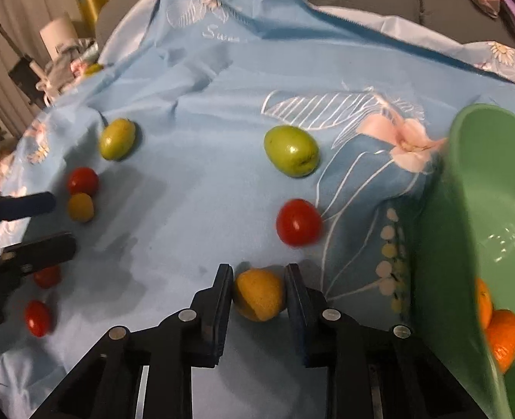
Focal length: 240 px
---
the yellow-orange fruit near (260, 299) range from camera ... 10.5 centimeters
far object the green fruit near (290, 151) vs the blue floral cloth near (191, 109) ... the blue floral cloth
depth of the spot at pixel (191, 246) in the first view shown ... 15.1 centimeters
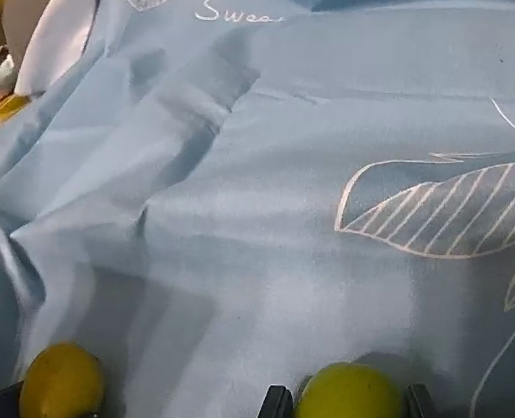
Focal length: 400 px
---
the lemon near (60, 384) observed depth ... 13.2 centimeters
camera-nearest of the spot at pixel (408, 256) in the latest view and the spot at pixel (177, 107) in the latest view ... the spot at pixel (408, 256) in the latest view
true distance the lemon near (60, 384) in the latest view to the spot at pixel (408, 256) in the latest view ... 13.9 centimeters
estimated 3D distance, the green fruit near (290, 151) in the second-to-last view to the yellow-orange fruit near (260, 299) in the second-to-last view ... 9.7 centimeters
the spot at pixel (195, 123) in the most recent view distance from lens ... 22.5 centimeters
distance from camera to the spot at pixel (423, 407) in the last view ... 9.0 centimeters
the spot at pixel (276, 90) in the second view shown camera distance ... 24.7 centimeters
